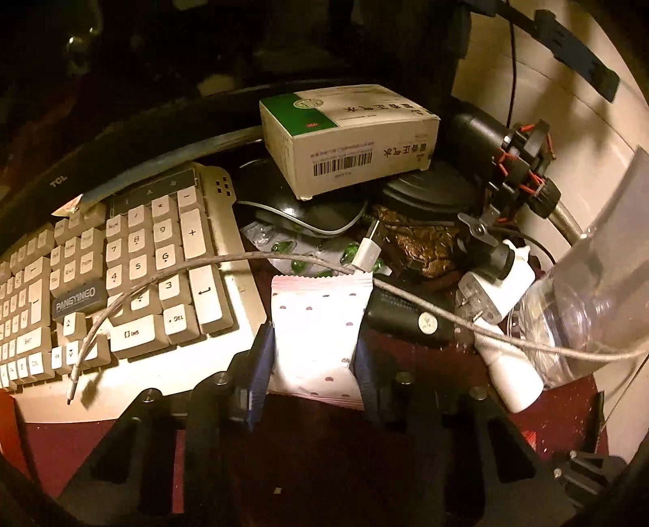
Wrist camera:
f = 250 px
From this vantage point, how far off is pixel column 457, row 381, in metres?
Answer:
0.114 m
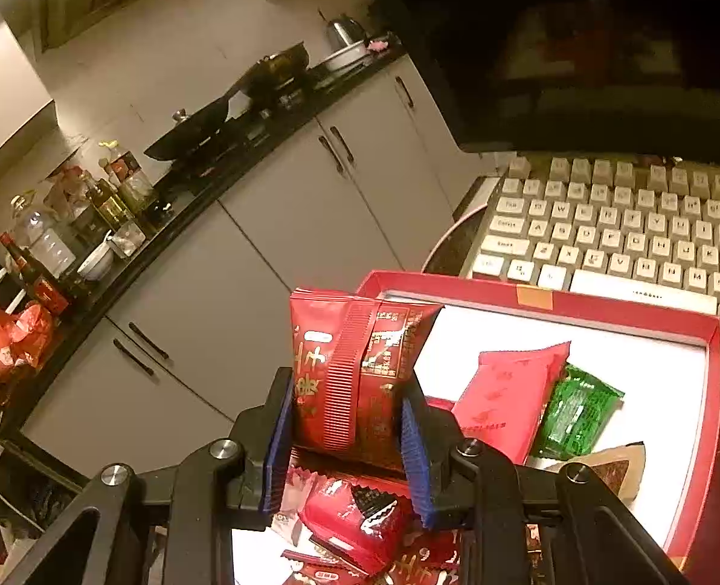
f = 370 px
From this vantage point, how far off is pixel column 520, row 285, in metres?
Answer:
0.222 m
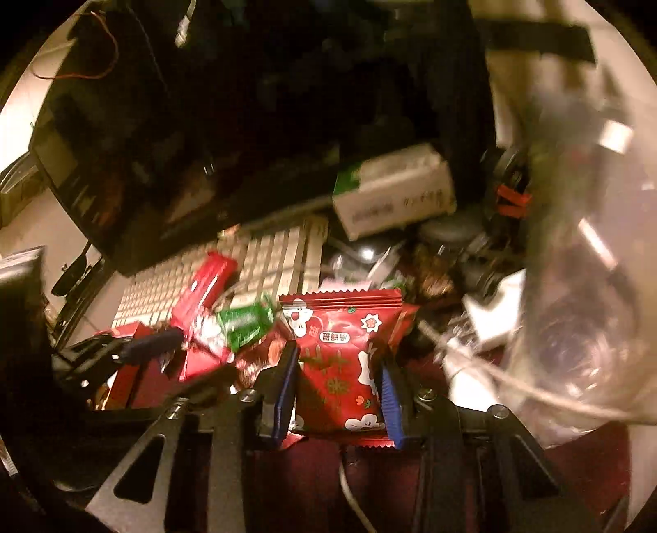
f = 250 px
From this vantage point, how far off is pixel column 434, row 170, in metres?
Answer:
0.176 m
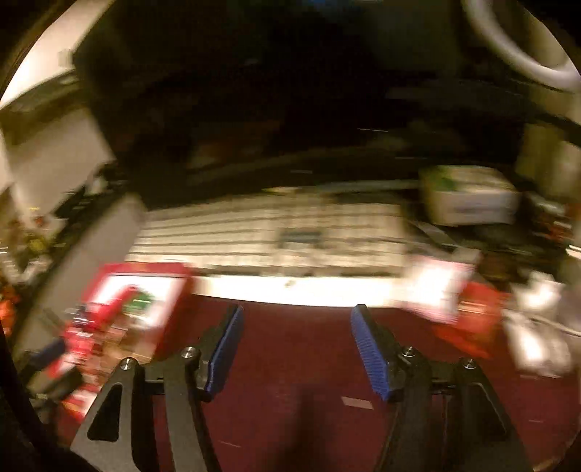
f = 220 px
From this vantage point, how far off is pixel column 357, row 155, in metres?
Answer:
0.259 m
